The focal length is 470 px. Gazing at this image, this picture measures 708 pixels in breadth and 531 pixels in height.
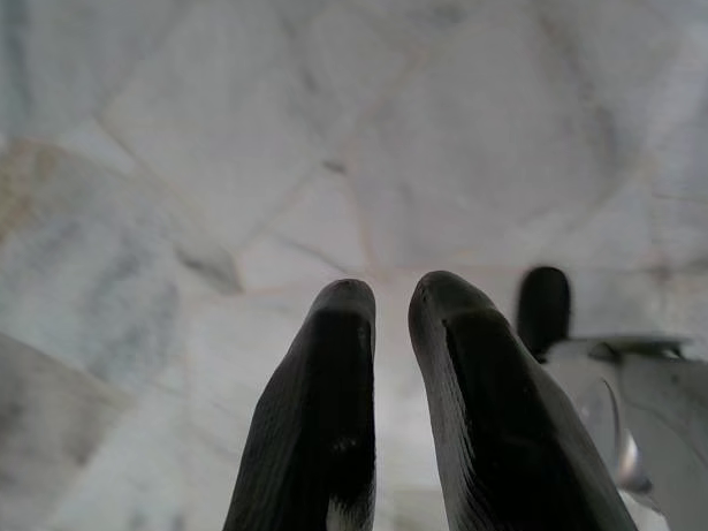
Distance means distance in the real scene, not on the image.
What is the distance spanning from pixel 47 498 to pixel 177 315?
17.76 inches

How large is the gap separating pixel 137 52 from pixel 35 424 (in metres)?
0.703

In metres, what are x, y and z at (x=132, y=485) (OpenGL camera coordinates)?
(-0.394, -0.392, -0.828)

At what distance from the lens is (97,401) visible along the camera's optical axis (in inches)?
32.74

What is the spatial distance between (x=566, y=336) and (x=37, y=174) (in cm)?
92.8

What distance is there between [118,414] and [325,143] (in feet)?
1.951

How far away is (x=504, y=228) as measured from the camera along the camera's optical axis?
2.199 ft

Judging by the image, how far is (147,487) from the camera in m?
0.822

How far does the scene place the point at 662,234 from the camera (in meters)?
0.634

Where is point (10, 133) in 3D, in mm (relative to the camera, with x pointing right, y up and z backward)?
(-627, 242, -851)

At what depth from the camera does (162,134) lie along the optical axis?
80.0 centimetres

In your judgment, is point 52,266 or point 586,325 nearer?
point 586,325

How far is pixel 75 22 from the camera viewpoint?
84.6 cm

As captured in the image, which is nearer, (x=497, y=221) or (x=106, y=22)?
(x=497, y=221)

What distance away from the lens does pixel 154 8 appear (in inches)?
32.45

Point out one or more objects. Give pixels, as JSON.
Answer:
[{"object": "tiled floor", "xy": [220, 137]}]

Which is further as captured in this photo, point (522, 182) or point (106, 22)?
point (106, 22)

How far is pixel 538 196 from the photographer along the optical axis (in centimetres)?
66.1
